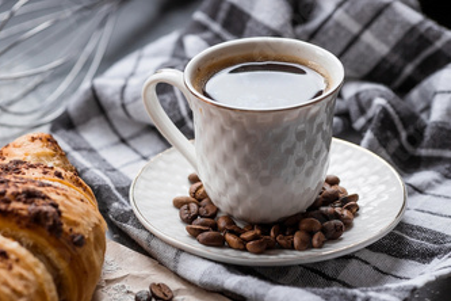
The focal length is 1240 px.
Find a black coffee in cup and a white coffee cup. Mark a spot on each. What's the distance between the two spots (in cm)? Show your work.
Black coffee in cup: pixel (262, 84), depth: about 61.8 cm
White coffee cup: pixel (253, 137), depth: about 60.0 cm
Difference in the image plane: about 2.8 cm
Depth difference = 61.8 - 60.0 = 1.8 cm
Total distance = sqrt(difference in the image plane^2 + depth difference^2) = sqrt(2.8^2 + 1.8^2) = 3.3 cm
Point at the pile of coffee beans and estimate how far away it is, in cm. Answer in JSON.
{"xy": [270, 235], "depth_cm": 62.3}
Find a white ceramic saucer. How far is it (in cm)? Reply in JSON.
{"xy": [343, 166], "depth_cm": 67.4}
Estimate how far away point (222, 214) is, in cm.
64.5
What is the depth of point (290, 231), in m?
0.621
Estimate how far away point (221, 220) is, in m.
0.633
